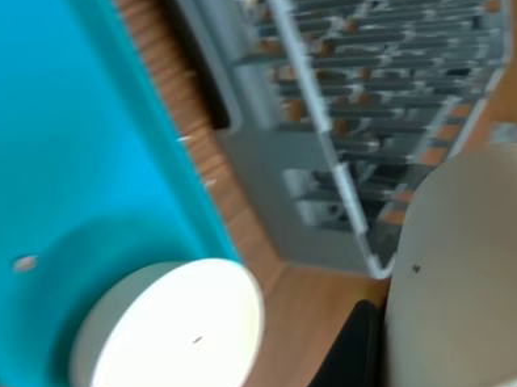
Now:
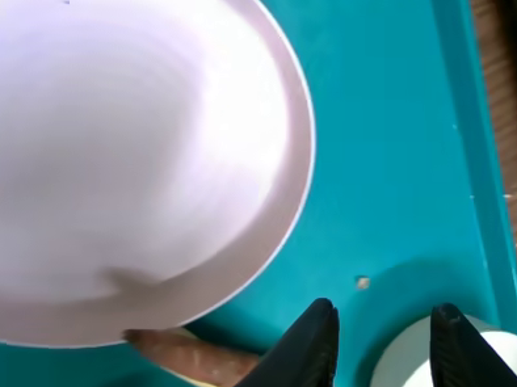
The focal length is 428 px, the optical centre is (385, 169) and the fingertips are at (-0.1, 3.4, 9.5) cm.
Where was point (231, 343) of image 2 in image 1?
out of view
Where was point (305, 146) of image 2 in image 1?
out of view
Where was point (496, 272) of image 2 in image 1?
[191, 211]
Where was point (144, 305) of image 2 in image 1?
out of view
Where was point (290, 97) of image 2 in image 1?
out of view
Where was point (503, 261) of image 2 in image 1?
[194, 200]
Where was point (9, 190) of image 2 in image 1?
out of view
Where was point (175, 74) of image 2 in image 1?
out of view
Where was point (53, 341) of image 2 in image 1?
out of view
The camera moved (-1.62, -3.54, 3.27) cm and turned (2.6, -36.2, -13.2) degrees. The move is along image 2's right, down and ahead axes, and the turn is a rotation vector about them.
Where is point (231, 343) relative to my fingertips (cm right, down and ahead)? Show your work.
Match in image 1: out of view, so can't triangulate
Estimated depth: about 24.0 cm
Right of the camera: about -8.7 cm
Down from the camera: about 9.9 cm
Offset = (right, down, depth) - fingertips = (-8.7, 9.9, 24.0) - (-0.1, 3.4, 9.5) = (-8.6, 6.5, 14.5) cm
Between the fingers? no
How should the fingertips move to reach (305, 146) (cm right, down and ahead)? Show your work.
Match in image 1: out of view, so can't triangulate
Estimated depth: about 22.0 cm
Right of the camera = (x - centre x) * depth / focal length = (305 - 385) * 22.0 / 428 = -4.1 cm
Down from the camera = (y - centre y) * depth / focal length = (146 - 169) * 22.0 / 428 = -1.2 cm
Offset = (right, down, depth) - fingertips = (-4.1, -1.2, 22.0) - (-0.1, 3.4, 9.5) = (-4.0, -4.6, 12.5) cm
Between the fingers? no
